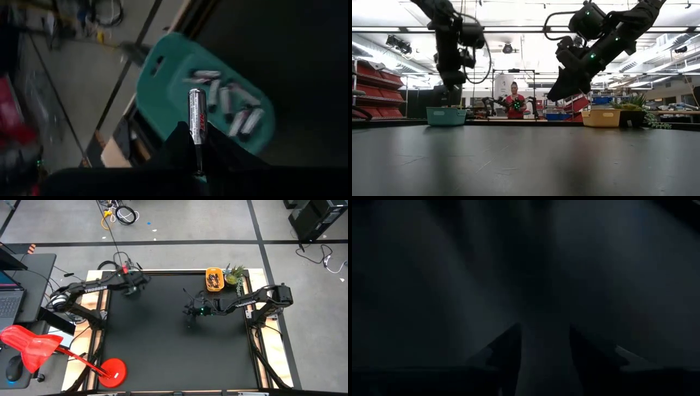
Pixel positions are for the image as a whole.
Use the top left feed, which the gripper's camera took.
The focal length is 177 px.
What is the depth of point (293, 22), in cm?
17.7
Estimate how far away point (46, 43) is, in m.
2.67
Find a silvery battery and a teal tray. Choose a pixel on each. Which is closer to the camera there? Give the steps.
Silvery battery: at (196, 116), depth ≈ 9.4 cm
Teal tray: at (162, 93), depth ≈ 25.9 cm
Compare the depths: 9.4 < 25.9
Closer: silvery battery
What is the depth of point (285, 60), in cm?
18.3
